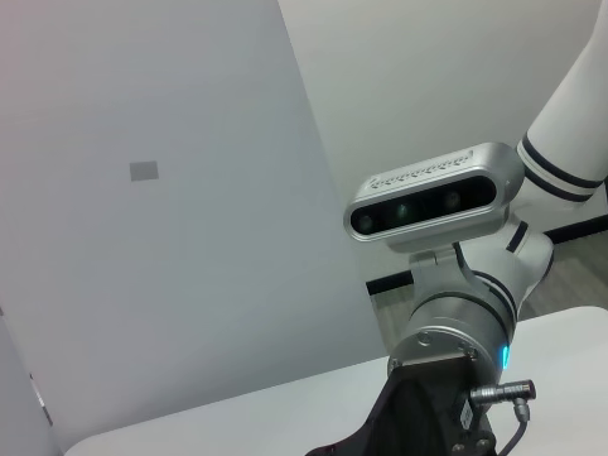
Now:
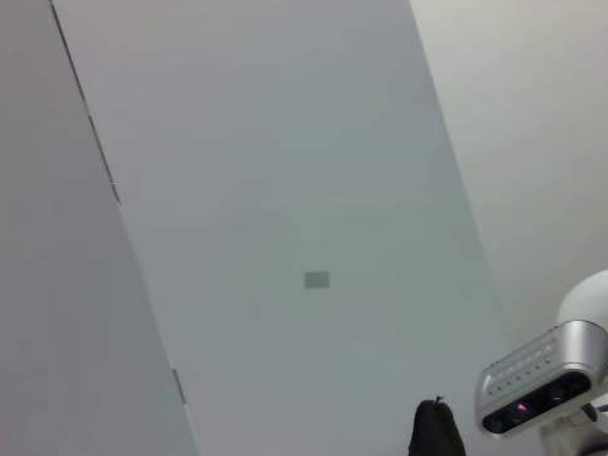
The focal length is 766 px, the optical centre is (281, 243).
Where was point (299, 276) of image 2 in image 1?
[123, 168]
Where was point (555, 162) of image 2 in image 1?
[386, 43]
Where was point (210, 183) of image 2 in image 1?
[10, 64]
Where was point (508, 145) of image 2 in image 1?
[341, 26]
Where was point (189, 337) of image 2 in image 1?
[1, 242]
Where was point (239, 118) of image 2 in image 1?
out of view
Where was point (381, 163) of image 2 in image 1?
[207, 40]
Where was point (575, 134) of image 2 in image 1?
[405, 14]
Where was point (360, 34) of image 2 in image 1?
out of view
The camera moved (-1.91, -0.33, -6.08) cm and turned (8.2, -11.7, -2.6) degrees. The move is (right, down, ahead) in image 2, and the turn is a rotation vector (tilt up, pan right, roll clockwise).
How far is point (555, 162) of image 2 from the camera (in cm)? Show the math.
In image 1: (386, 43)
Lens distortion: small
Corrected for the turn = (386, 43) rotated by (-8.2, 11.7, 2.6) degrees = (554, 158)
Disparity in y = 158 - 162 = -4 px, too small to triangulate
Depth by eye ≈ 215.2 cm
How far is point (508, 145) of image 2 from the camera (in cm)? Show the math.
In image 1: (341, 26)
Lens distortion: small
Corrected for the turn = (341, 26) rotated by (-8.2, 11.7, 2.6) degrees = (507, 141)
Disparity in y = 141 - 145 = -4 px, too small to triangulate
Depth by eye ≈ 215.2 cm
